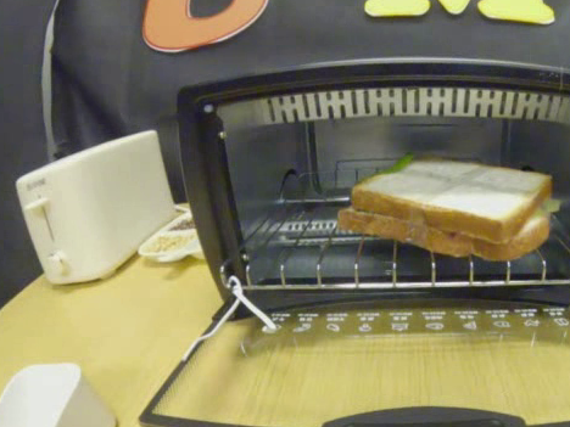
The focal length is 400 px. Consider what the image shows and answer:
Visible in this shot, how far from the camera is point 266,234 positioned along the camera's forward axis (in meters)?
0.310

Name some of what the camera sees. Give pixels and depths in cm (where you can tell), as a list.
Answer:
- small dish (169, 242): 45.7 cm
- white toaster (94, 207): 40.6 cm
- glass door (419, 374)
- wire rack (390, 264)

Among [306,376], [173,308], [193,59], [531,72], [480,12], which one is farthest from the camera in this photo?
[193,59]

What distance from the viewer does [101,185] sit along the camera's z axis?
415mm

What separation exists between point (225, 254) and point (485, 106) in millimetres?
195

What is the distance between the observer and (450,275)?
0.216 meters

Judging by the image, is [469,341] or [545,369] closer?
[545,369]

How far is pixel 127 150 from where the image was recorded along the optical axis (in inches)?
18.01

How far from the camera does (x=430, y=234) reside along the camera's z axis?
0.691 feet

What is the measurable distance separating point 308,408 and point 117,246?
1.107 ft

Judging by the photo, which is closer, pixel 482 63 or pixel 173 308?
pixel 482 63

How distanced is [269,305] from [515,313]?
0.171 meters

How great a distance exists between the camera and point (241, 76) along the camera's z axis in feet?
0.712

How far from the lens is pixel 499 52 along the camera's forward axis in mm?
548

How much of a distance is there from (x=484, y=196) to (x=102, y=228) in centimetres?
38.3

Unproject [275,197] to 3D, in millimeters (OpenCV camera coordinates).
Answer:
(-8, -16, 344)

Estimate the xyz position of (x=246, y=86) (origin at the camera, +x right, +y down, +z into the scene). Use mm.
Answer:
(-27, -82, 217)

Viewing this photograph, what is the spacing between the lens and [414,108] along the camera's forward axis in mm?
228
